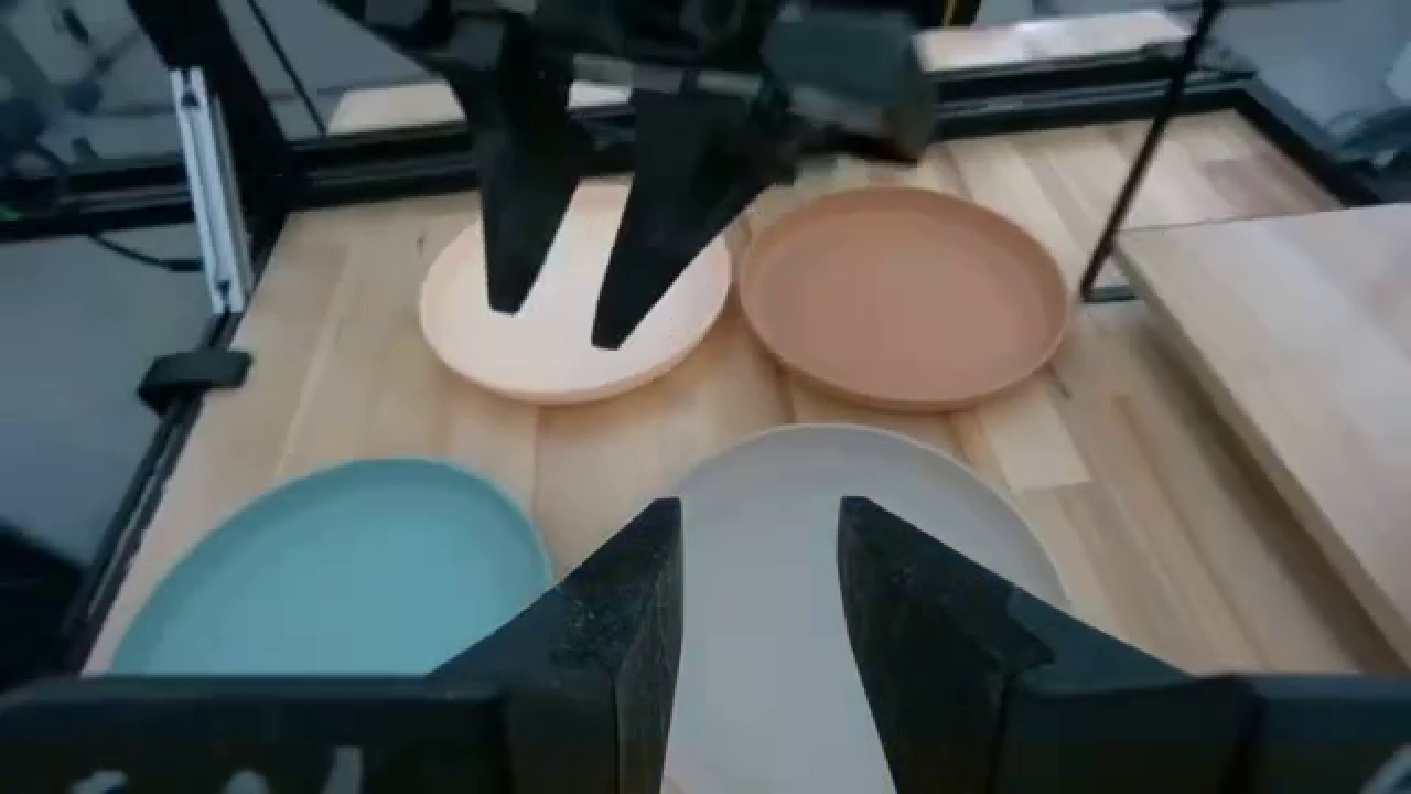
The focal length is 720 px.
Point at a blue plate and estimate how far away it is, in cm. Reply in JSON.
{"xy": [380, 561], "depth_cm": 32.5}
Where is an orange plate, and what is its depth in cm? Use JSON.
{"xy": [905, 294], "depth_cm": 42.5}
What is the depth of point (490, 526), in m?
0.330
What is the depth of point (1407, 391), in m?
0.305
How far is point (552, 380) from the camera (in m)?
0.394
